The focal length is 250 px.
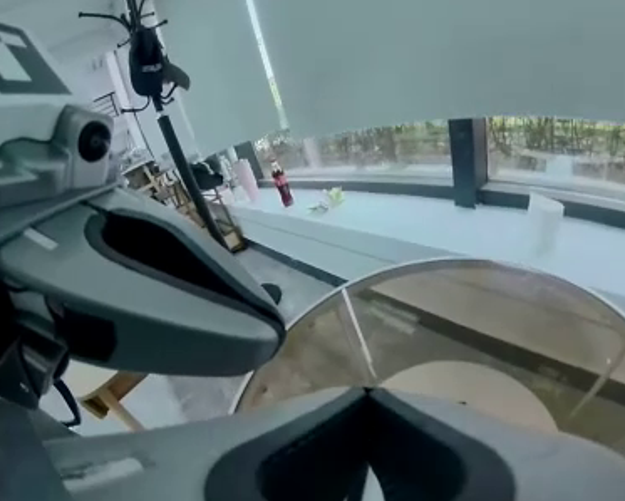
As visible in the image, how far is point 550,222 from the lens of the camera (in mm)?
419

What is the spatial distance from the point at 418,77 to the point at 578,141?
541 millimetres

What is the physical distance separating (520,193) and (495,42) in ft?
1.46

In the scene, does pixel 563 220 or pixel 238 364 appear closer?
pixel 238 364

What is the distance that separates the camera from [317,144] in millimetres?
1386

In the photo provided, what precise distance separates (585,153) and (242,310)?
0.97 m

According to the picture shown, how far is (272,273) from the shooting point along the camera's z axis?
1681mm

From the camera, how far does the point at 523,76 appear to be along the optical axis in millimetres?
389

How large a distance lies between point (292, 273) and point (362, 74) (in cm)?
116.7

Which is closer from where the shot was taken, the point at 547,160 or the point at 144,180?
the point at 547,160

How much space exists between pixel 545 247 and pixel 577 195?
0.28 meters

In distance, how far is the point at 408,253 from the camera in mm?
713

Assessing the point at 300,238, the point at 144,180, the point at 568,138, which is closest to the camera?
the point at 568,138

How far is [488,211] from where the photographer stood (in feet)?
2.19

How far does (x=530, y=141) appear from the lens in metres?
0.59

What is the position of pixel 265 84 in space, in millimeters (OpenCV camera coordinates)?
(-265, -826, 1172)

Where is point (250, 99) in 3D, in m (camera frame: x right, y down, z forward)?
(-0.379, -0.848, 1.348)

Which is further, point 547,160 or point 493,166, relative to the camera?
point 493,166

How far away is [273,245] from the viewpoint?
164.0 cm

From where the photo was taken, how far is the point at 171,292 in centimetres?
8.9

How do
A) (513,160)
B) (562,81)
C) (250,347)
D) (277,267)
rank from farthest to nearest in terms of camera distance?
(277,267) → (513,160) → (562,81) → (250,347)

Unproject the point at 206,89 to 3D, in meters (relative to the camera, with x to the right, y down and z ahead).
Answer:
(-0.829, -1.181, 1.720)

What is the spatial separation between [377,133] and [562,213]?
831 millimetres
